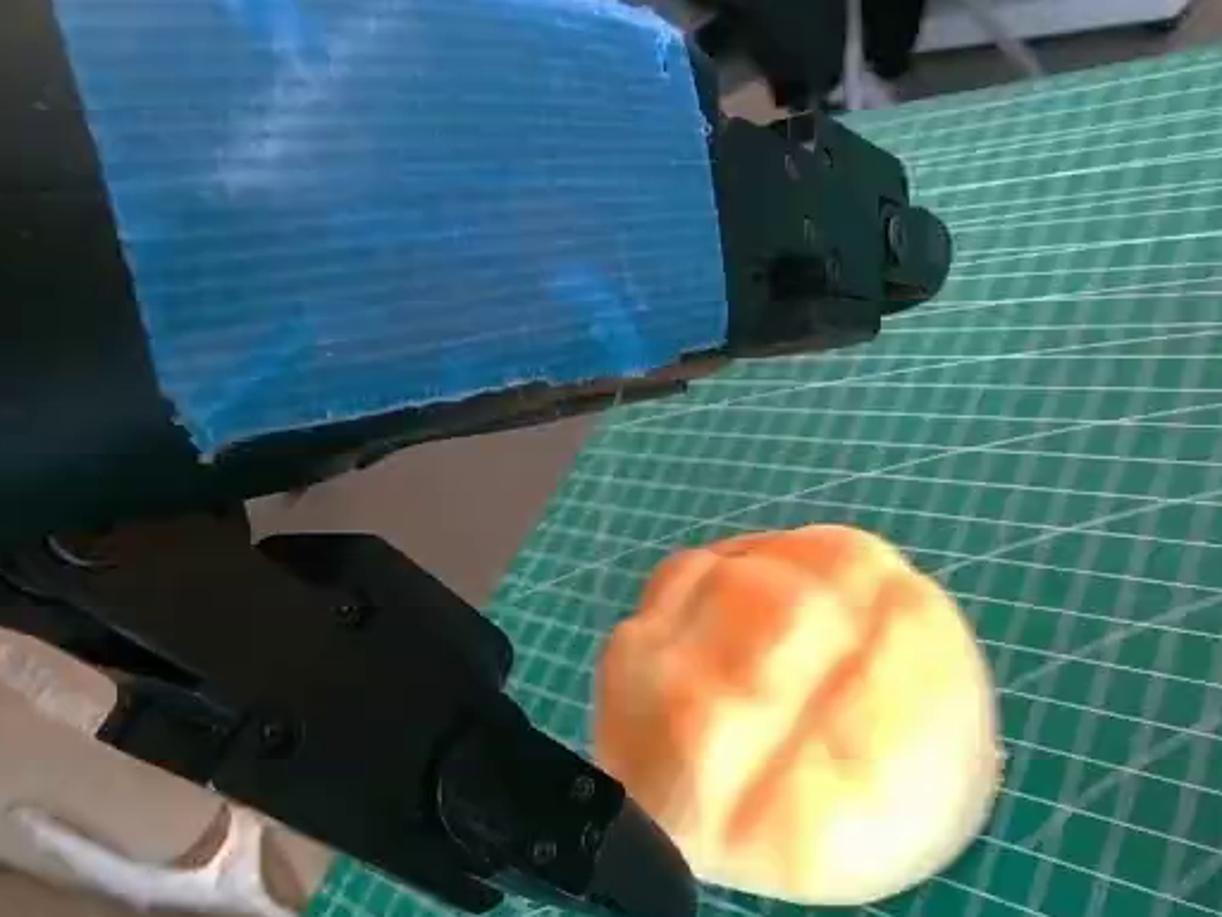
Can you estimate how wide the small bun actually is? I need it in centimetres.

7.3 cm

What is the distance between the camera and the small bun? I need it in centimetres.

15.7 cm

